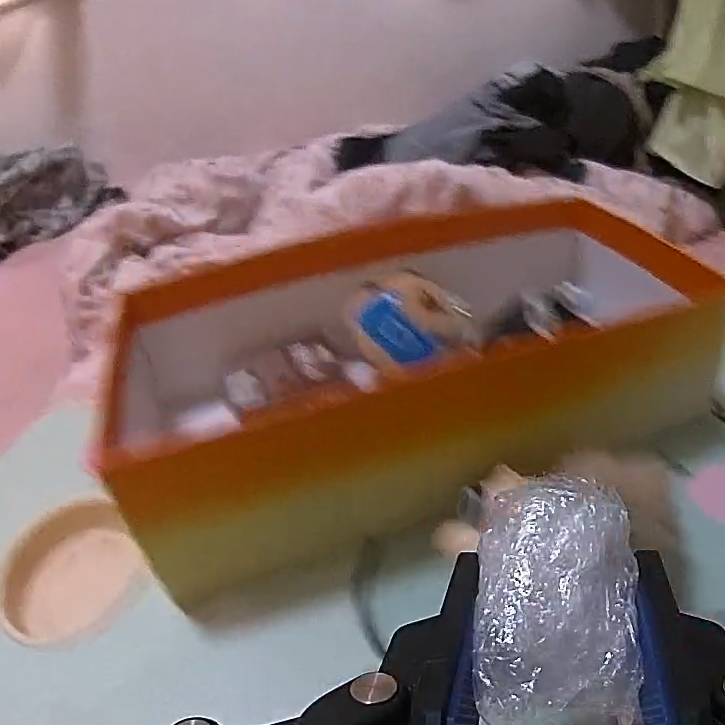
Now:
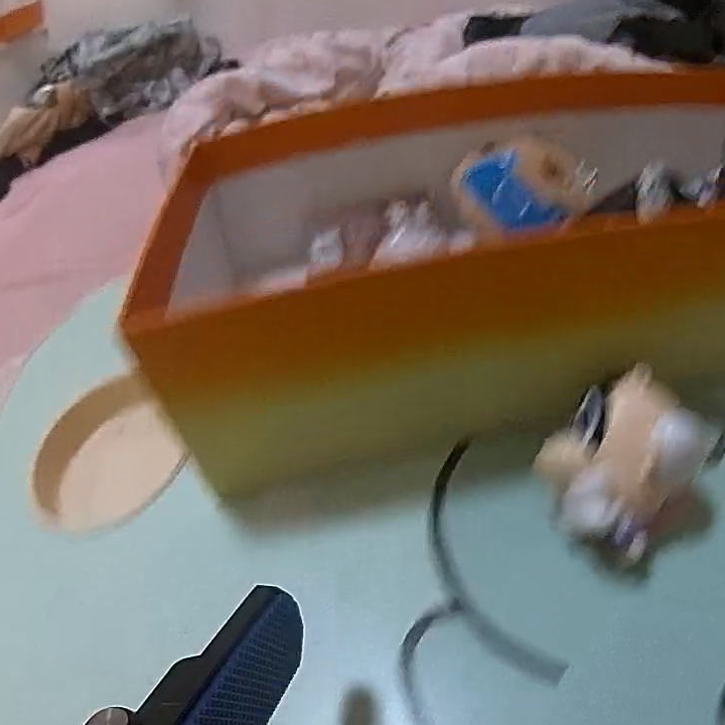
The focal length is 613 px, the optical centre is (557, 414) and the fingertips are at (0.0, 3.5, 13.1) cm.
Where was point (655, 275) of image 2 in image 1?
[518, 390]
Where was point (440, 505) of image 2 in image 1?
[360, 593]
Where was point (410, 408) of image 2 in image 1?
[326, 516]
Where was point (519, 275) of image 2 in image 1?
[414, 403]
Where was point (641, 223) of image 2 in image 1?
[506, 352]
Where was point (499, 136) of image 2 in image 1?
[380, 275]
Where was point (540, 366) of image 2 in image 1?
[431, 470]
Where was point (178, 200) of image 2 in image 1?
[119, 350]
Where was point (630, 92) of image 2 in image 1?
[488, 226]
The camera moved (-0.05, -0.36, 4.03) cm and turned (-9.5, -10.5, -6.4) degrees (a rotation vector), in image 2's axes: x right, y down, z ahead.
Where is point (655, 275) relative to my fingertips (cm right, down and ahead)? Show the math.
Match in image 1: (518, 390)
Lens distortion: too large to triangulate
Depth by eye ≈ 15.2 cm
Right of the camera = (x - centre x) × depth / focal length = (655 - 557) × 15.2 / 613 = 2.4 cm
Down from the camera = (y - centre y) × depth / focal length = (275 - 414) × 15.2 / 613 = -3.4 cm
Offset = (right, down, depth) - fingertips = (2.4, -3.4, 15.2) - (0.0, 3.5, 13.1) = (2.4, -6.9, 2.1) cm
Between the fingers? no
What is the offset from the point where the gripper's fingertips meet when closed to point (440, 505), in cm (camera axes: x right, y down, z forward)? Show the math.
Match in image 1: (360, 593)
Lens distortion: too large to triangulate
Depth by eye ≈ 16.2 cm
Right of the camera = (x - centre x) × depth / focal length = (440 - 557) × 16.2 / 613 = -3.1 cm
Down from the camera = (y - centre y) × depth / focal length = (505 - 414) × 16.2 / 613 = 2.4 cm
Offset = (right, down, depth) - fingertips = (-3.1, 2.4, 16.2) - (0.0, 3.5, 13.1) = (-3.1, -1.1, 3.1) cm
Between the fingers? no
